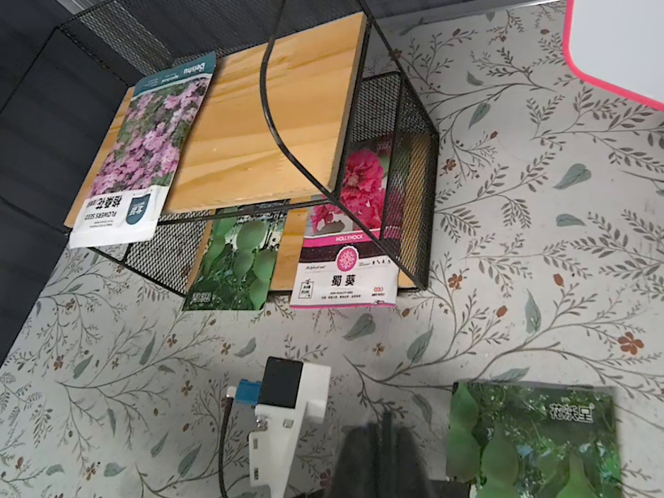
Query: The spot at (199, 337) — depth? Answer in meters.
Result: 0.558 meters.
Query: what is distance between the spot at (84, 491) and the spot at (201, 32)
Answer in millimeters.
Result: 643 millimeters.
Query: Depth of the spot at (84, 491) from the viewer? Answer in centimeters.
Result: 55.8 centimeters.
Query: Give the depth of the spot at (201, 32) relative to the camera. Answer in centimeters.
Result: 82.5 centimeters.
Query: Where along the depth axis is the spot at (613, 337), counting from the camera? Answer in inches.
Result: 13.1 inches.
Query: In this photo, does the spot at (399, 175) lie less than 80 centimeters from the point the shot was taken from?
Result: Yes.
